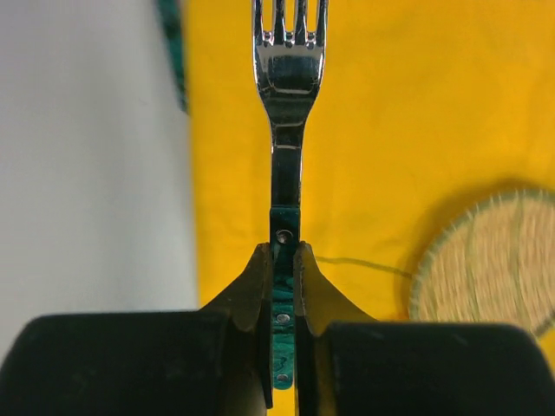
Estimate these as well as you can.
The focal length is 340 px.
Q1. The surface at (266, 204) from the surface at (107, 29), distance in centimeters? Number only.
A1. 15.1

Q2. Need depth of the surface at (434, 253) from the camera. Answer in centimeters. Number only.
A2. 27.6

Q3. Could you estimate how far the surface at (111, 109) is from the camera in centimeters? Number only.
A3. 21.7

Q4. Between the surface at (266, 204) and the surface at (107, 29), which is at greater depth?
A4. surface at (266, 204)

Q5. How far does the camera sit from the surface at (30, 277) in centimeters? Number only.
A5. 24.3

Q6. What distance is the surface at (538, 213) from the camera at in centimeters? Number only.
A6. 28.9

Q7. What depth does the camera see the surface at (535, 148) at in centimeters? Number only.
A7. 28.2

